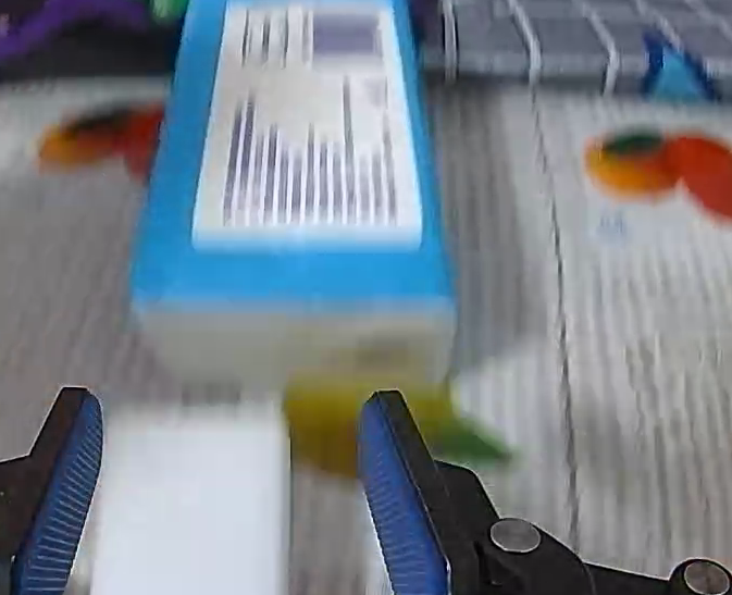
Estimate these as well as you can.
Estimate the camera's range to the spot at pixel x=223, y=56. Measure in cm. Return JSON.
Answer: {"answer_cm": 22.2}
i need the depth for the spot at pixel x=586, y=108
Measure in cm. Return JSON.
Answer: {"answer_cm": 29.2}
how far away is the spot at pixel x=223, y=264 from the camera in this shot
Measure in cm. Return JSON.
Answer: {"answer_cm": 17.6}
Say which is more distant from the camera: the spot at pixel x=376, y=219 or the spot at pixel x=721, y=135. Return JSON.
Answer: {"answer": "spot at pixel x=721, y=135"}
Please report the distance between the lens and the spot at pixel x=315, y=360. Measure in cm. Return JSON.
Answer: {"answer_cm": 19.6}
